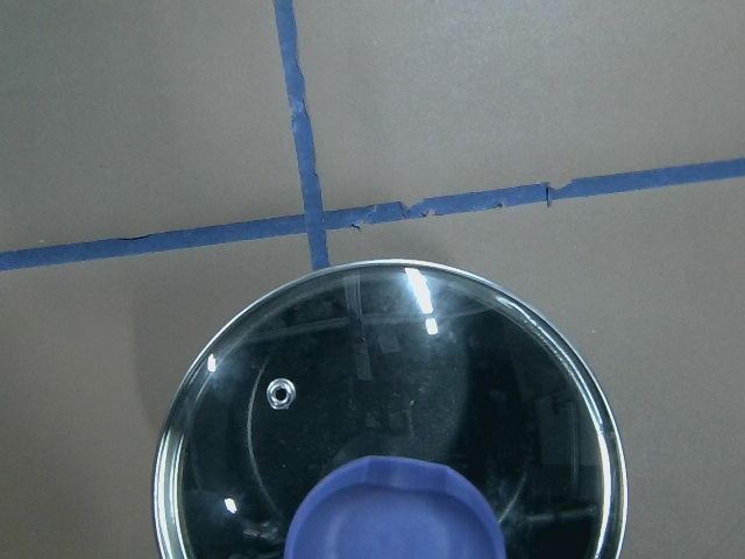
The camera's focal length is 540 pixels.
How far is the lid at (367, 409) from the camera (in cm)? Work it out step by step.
Real span ≈ 17.3 cm
Opposite edges: (170, 409), (609, 409)
Span in the image = 609 − 170 = 439 px
Distance = focal length × real span / span in the image = 540 × 17.3 / 439 = 21.3 cm
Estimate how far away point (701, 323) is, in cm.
29.3
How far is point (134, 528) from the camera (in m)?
0.29
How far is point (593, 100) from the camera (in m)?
0.29
